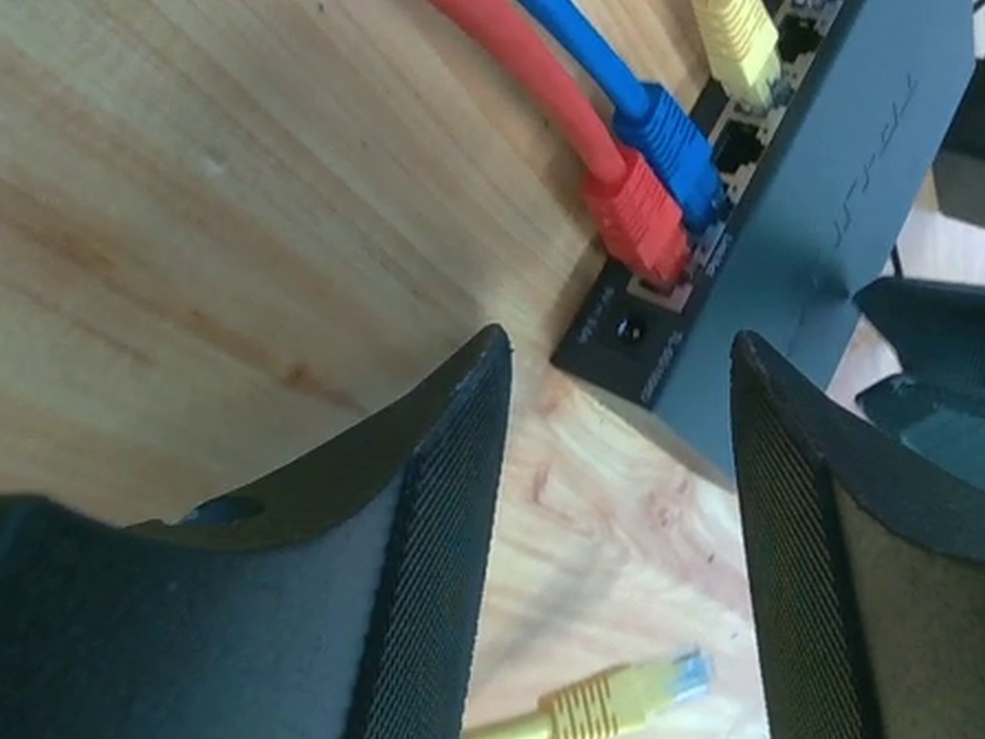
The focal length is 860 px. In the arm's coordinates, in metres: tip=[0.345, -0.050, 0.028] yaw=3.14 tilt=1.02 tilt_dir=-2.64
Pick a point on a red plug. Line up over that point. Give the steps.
Red plug: pixel (636, 214)
Where the gripper would land: (522, 323)
Offset right in the picture ≈ 0.011 m
Offset up in the picture ≈ 0.023 m
Picture right, in the arm's axes = (cos(yaw), sin(yaw)) = (cos(3.14), sin(3.14)) = (-1.000, 0.002)
Picture up, in the arm's axes = (-sin(yaw), cos(yaw)) = (-0.002, -1.000)
Move = offset right × picture right + offset up × picture up = 0.011 × (-1.000, 0.002) + 0.023 × (-0.002, -1.000) = (-0.011, -0.023) m
New position = tip + move = (0.345, -0.050) + (-0.011, -0.023) = (0.334, -0.073) m
Length of the move = √((-0.011)² + (-0.023)²) = 0.025 m
Lined up before the move (within 0.02 m)? 0.025 ≥ 0.02, so no
